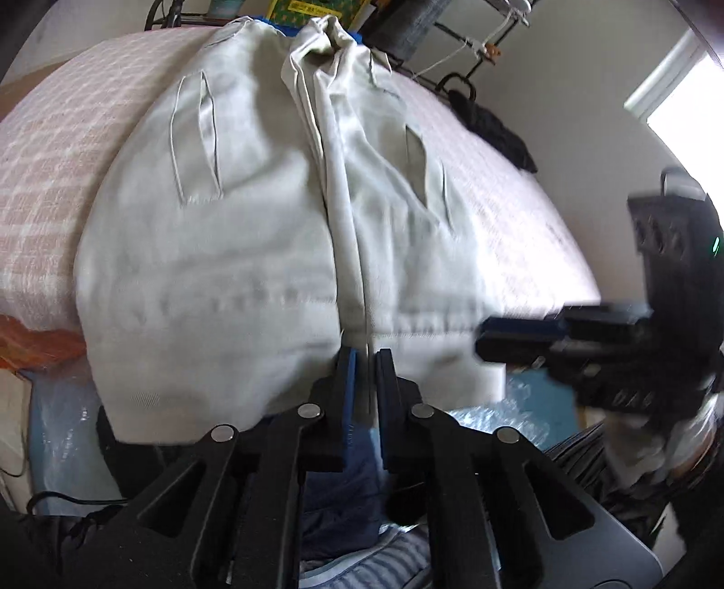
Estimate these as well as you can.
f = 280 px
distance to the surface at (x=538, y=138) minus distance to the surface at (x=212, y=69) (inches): 37.3
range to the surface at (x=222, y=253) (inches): 5.5
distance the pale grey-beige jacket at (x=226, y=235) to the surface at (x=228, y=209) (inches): 0.7
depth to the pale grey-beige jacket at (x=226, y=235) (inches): 5.7
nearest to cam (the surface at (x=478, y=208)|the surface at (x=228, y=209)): surface at (x=228, y=209)
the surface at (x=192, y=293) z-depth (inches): 4.9
